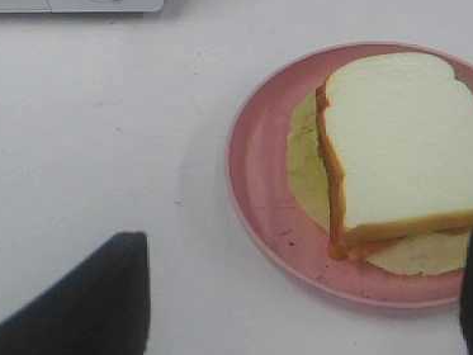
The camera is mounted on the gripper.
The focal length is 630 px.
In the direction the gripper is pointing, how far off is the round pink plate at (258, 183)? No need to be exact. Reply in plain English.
Something like 27 cm.
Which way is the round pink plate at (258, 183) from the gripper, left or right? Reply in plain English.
My answer: left.
